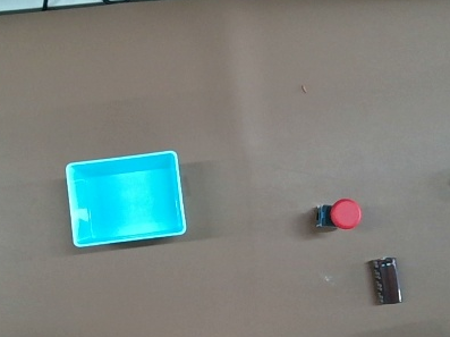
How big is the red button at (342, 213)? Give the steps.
Real size ≈ 3.9 cm
Endpoints: (330, 213), (361, 213)
Size in the image = 361 - 330 = 31 px
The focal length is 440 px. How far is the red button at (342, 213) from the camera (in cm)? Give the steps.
Distance = focal length * real size / size in the image = 440 * 3.9 / 31 = 55.4 cm
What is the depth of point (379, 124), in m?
0.636
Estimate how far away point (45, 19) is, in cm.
65.1
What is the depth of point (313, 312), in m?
0.617
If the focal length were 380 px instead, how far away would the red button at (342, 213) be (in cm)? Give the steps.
Distance = focal length * real size / size in the image = 380 * 3.9 / 31 = 47.8 cm
